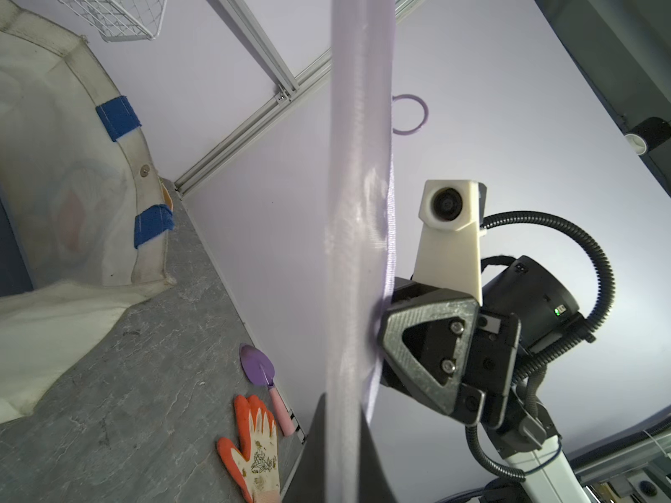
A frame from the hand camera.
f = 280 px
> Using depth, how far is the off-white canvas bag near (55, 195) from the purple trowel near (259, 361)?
~45.0 centimetres
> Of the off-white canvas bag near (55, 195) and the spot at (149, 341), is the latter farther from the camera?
yes
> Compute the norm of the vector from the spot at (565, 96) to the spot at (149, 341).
~93.1 centimetres
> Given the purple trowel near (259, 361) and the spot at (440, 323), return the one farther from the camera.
the purple trowel near (259, 361)
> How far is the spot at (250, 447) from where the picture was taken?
~49.2 centimetres
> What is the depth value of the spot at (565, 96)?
~61.6 centimetres
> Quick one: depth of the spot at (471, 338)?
~14.5 centimetres
